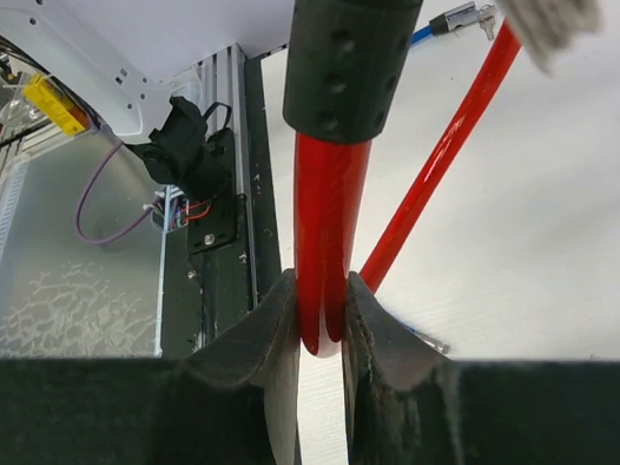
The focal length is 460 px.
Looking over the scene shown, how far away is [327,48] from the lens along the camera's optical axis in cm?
6.5

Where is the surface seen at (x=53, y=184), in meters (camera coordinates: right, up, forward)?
(-0.453, 0.085, 0.823)

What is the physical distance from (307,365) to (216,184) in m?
0.274

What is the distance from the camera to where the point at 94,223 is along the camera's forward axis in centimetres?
71.9

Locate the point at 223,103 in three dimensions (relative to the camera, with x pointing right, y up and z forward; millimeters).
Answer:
(-137, 204, 729)

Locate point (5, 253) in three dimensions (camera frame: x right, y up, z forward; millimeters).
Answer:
(-510, -34, 783)

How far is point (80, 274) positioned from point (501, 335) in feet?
1.869

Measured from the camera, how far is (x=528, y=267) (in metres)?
0.421

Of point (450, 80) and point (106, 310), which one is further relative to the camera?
point (106, 310)

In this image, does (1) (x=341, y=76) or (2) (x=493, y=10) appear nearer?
(1) (x=341, y=76)

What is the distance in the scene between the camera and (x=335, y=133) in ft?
0.249

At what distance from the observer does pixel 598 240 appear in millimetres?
406

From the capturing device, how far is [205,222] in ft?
2.000

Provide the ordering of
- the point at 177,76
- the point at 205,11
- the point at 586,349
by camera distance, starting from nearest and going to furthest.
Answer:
1. the point at 586,349
2. the point at 205,11
3. the point at 177,76

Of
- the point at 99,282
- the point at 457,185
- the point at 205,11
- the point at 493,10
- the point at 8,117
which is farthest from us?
the point at 8,117

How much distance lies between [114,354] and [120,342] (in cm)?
1.5

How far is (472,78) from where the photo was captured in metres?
0.552

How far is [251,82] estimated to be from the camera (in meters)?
0.739

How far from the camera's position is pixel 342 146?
79mm

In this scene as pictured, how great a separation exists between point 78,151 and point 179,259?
0.389 meters

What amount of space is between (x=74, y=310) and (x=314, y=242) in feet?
2.111

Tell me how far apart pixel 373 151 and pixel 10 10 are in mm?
381

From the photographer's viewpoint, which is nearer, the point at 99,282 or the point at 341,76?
the point at 341,76
